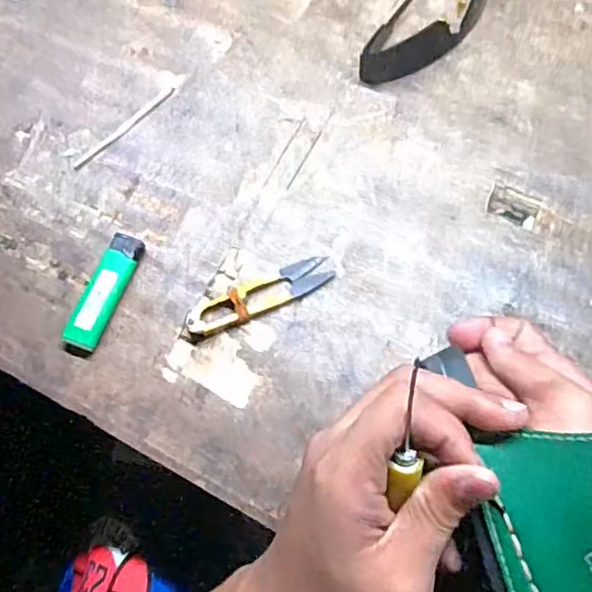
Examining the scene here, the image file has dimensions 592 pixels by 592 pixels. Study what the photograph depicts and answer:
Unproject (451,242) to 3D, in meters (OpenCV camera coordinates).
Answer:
(0.104, -0.037, 0.400)

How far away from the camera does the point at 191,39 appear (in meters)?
0.47

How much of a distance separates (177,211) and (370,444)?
24.1 centimetres

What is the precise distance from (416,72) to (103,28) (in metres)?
0.26

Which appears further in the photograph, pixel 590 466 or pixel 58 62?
pixel 58 62

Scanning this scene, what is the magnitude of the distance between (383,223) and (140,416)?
0.20 m

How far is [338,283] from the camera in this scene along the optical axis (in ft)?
1.29

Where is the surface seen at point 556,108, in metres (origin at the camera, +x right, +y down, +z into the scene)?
(0.189, -0.138, 0.435)

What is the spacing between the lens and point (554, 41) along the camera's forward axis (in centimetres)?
45.6

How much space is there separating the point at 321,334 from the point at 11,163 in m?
0.27

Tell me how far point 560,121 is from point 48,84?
390 mm

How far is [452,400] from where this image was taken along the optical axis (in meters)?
0.25

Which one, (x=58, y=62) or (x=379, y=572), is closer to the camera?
(x=379, y=572)

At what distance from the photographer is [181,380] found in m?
0.37

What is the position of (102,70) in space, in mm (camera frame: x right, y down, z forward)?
(-155, -182, 456)

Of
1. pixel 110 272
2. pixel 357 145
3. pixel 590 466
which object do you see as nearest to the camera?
pixel 590 466

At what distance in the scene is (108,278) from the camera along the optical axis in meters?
0.38

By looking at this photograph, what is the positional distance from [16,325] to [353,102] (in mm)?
289

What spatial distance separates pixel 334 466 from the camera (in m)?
0.24

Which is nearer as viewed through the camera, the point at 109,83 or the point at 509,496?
the point at 509,496

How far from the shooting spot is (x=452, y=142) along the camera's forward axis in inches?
16.88

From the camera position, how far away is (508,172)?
419 millimetres

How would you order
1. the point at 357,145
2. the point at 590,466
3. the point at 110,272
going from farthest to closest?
the point at 357,145 > the point at 110,272 > the point at 590,466
